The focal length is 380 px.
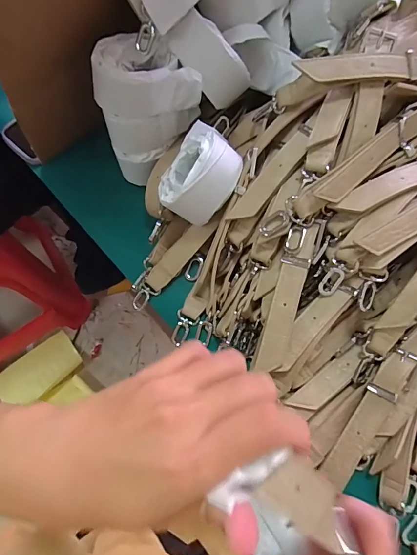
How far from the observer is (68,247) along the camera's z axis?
51.60 inches

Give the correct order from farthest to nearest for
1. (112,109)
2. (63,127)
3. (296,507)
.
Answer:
(63,127) → (112,109) → (296,507)

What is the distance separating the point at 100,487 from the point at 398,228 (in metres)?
0.313

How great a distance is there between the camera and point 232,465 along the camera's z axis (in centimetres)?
15.3

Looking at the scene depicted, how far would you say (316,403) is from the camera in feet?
1.209

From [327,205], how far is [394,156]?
0.088 meters

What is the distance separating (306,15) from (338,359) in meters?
0.375

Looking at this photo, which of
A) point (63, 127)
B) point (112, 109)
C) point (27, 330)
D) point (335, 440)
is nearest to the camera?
point (335, 440)

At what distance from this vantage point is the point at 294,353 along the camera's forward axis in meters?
0.348

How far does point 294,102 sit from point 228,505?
1.199ft

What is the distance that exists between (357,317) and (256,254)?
124 mm

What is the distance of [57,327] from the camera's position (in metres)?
1.152

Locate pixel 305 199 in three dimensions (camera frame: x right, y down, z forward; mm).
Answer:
(89, -72, 348)

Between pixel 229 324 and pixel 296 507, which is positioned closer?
pixel 296 507

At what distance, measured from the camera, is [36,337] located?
1096mm

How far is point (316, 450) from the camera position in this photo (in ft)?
1.202

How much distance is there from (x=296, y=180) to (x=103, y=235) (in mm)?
263

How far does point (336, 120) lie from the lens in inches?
14.04

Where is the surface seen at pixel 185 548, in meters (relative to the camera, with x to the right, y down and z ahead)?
(-0.022, 0.264, 0.372)

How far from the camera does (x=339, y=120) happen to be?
0.357m

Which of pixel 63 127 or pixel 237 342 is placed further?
pixel 63 127

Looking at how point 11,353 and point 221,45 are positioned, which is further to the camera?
point 11,353

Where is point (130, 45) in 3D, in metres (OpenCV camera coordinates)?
(-0.080, -0.237, 0.390)
